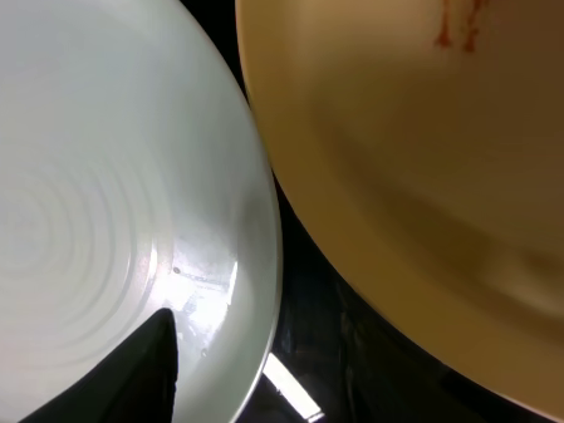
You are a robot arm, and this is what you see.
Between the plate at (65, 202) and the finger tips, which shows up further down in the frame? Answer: The finger tips.
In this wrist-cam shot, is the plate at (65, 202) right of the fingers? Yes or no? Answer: No.
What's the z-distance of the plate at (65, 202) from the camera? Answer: ~12.2 centimetres.
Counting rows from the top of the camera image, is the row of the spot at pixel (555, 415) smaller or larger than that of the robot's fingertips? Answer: Larger.
